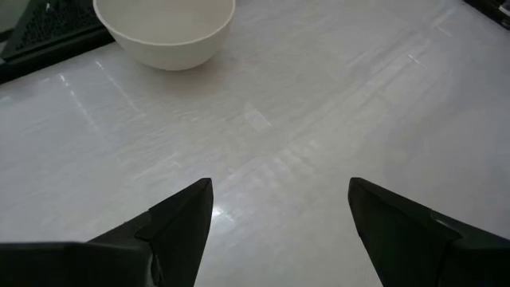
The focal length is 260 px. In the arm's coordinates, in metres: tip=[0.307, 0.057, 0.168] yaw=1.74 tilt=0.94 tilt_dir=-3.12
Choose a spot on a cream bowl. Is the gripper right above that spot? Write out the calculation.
Cream bowl: at (166, 30)
Where the gripper would land: (235, 257)
Gap right in the picture ≈ -0.107 m
Gap up in the picture ≈ 0.263 m
Picture right, in the arm's axes = (cos(yaw), sin(yaw)) = (cos(1.74), sin(1.74)) = (-0.168, 0.986)
Picture up, in the arm's axes = (-sin(yaw), cos(yaw)) = (-0.986, -0.168)
Move = gap right × picture right + gap up × picture up = -0.107 × (-0.168, 0.986) + 0.263 × (-0.986, -0.168) = (-0.241, -0.150) m
Goal = tip + move = (0.307, 0.057) + (-0.241, -0.150) = (0.066, -0.093) m
Length of the move = √((-0.241)² + (-0.150)²) = 0.284 m
Lined up (within 0.02 m)? 0.284 ≥ 0.02, so no
